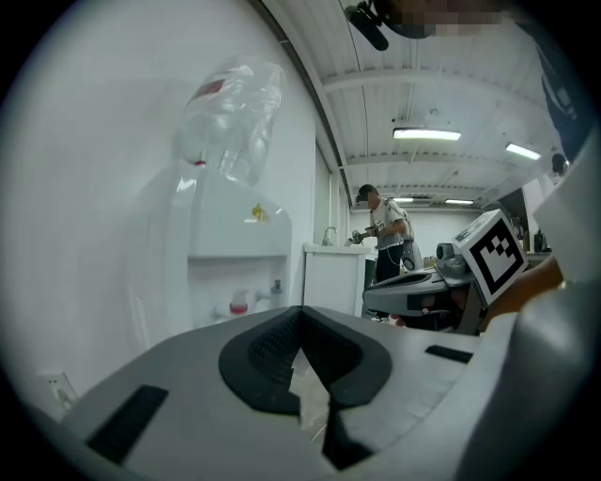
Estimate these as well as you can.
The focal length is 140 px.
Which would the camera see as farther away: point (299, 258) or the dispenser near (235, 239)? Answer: point (299, 258)
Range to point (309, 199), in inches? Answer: 51.4 in
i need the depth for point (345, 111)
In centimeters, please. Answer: 174.0 cm
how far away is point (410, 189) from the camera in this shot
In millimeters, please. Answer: 3802 mm
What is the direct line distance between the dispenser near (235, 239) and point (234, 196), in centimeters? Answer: 5.8 cm
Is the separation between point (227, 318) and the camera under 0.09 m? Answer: no
